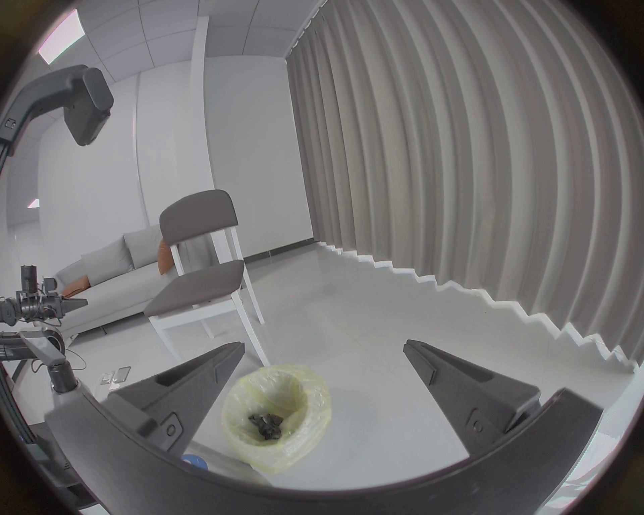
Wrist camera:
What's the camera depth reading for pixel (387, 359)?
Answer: 22.9 inches, roughly.
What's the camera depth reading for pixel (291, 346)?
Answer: 29.2 inches, roughly.
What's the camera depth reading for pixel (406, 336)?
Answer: 26.1 inches, roughly.
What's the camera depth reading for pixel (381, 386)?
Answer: 19.3 inches, roughly.
